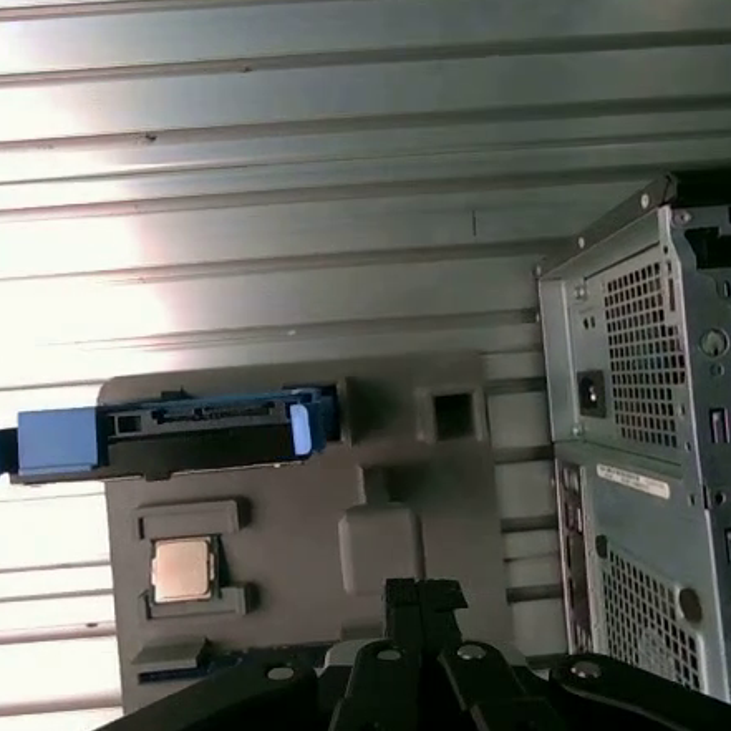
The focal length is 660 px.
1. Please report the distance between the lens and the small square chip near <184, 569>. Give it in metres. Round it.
Its depth is about 0.36 m.
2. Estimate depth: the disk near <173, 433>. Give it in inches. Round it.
Roughly 9 in.
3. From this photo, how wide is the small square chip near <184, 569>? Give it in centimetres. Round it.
My estimate is 3 cm.
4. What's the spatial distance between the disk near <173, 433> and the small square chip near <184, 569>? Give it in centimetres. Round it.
About 16 cm apart.
